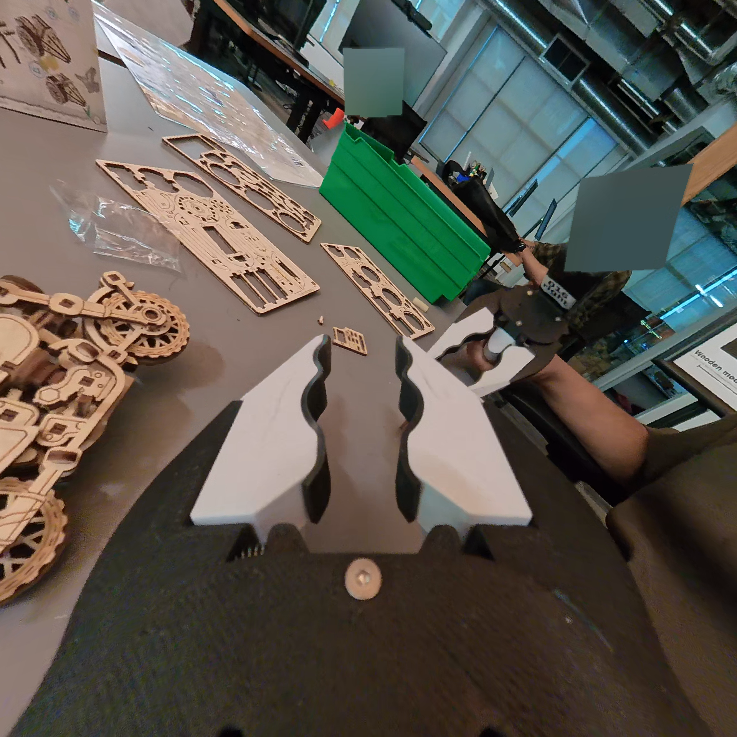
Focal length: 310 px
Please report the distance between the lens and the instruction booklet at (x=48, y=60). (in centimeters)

Somewhere near 21.5 cm.

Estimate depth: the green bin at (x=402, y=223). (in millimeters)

Around 467 mm.

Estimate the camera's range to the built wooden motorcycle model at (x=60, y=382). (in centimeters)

I'd say 10.5 cm.

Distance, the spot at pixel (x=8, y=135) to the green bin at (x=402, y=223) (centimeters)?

About 39.6 cm apart.

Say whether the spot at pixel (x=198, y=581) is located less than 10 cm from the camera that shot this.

Yes

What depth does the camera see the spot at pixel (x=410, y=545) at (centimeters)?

Approximately 19.0 cm.

